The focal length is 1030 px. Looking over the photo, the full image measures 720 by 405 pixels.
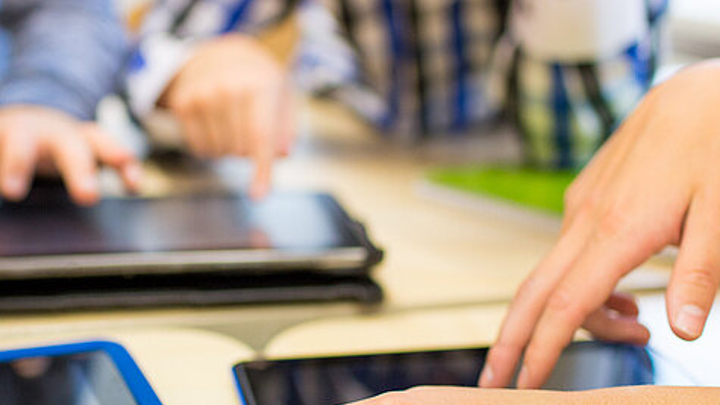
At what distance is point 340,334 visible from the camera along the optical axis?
23.1 inches

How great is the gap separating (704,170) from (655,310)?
0.12 meters

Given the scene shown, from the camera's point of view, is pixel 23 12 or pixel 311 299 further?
pixel 23 12

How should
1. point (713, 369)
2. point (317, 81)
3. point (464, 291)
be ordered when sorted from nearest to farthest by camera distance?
point (713, 369) → point (464, 291) → point (317, 81)

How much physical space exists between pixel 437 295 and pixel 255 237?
121 millimetres

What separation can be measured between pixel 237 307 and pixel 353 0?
57 centimetres

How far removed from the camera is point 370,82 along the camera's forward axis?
1197mm

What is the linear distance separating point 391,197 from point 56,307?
34 cm

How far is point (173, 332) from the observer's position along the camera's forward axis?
58 centimetres

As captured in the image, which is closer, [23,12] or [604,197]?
[604,197]

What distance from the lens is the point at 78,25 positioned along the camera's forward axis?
37.9 inches

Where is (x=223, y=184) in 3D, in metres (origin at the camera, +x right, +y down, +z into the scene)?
(-0.12, -0.02, 0.87)

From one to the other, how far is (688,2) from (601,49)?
46.4 inches

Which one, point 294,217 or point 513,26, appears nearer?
point 294,217

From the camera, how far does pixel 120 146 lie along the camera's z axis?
80 cm

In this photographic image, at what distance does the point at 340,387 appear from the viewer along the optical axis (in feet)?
1.61

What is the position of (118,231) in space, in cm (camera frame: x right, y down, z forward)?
(-16, 2, 66)

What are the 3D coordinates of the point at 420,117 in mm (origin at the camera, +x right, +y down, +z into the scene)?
(63, -90, 1126)

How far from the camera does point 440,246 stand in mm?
744

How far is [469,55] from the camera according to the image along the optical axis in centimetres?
112

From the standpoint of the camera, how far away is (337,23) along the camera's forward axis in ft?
3.83

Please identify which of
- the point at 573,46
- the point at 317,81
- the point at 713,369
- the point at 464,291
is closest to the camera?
the point at 713,369

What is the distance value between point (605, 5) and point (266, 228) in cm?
35
